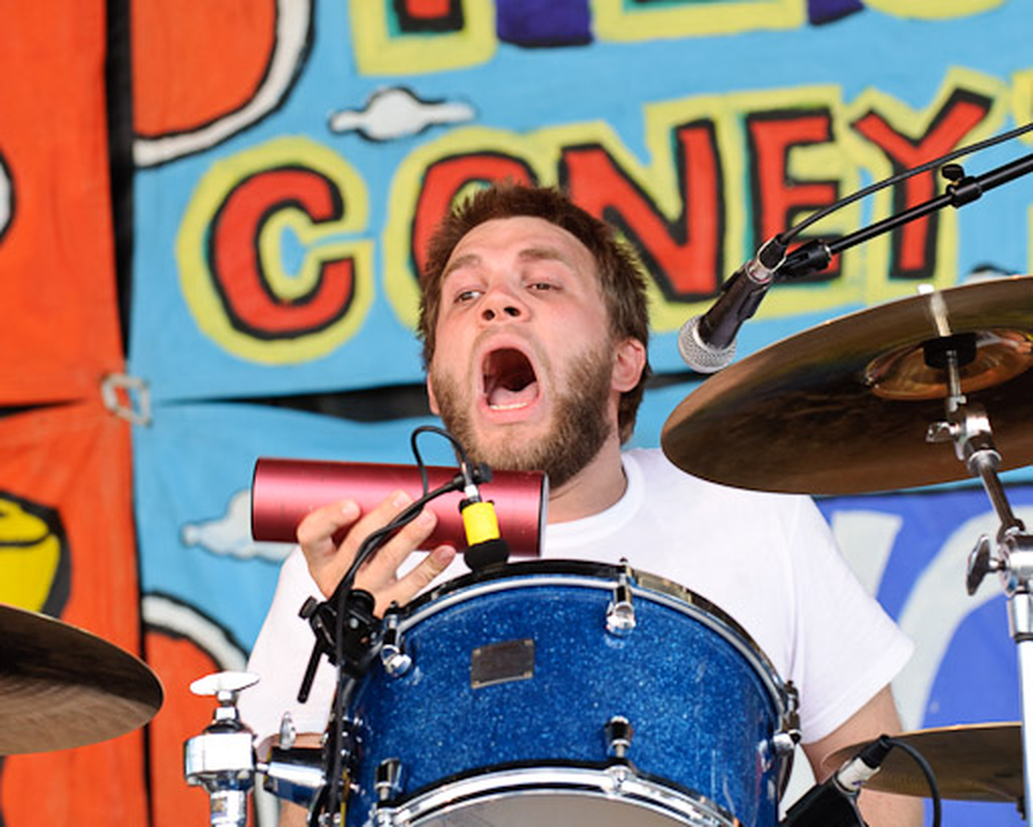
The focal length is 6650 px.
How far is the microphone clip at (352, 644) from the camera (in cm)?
430.9
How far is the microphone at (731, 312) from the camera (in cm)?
432.6
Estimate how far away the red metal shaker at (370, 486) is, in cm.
442.8
